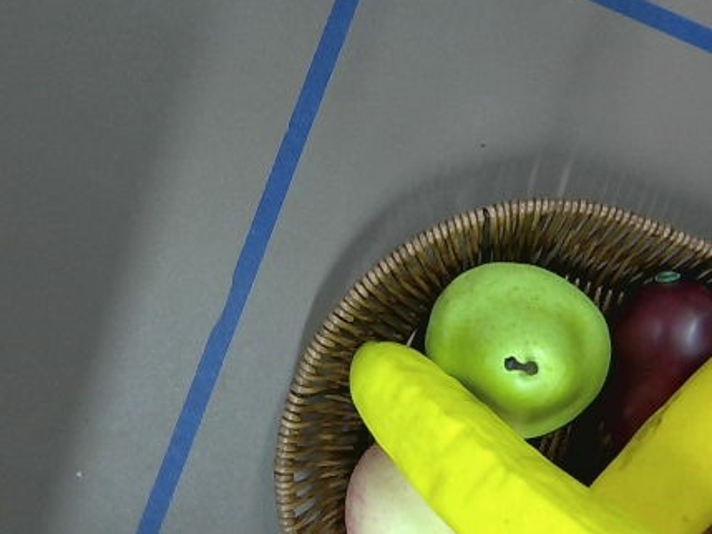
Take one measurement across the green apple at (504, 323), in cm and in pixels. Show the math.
True span ~ 7.2 cm
Edge pixels: (453, 280), (593, 398)
Span in the image = sqrt((593 - 453)**2 + (398 - 280)**2) = 183 px
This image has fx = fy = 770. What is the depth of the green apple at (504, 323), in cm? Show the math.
Distance = focal length * true span / span in the image = 770 * 7.2 / 183 = 30.3 cm
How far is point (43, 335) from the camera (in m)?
0.352
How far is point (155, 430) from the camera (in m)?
0.362
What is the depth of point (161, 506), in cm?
36.5
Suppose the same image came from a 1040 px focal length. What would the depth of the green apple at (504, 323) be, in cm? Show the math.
Distance = focal length * true span / span in the image = 1040 * 7.2 / 183 = 40.9 cm
